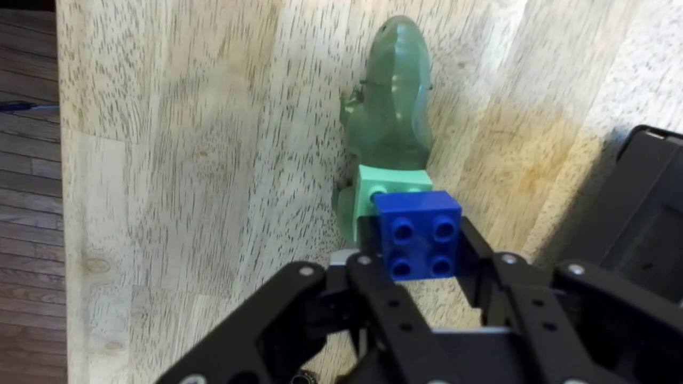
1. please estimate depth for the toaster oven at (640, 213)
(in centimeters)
21.2cm
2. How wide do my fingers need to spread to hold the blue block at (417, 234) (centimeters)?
2.9cm
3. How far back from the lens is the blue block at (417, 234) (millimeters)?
148mm
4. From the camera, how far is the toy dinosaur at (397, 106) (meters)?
0.176m
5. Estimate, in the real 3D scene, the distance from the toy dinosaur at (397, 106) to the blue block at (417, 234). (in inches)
2.4in
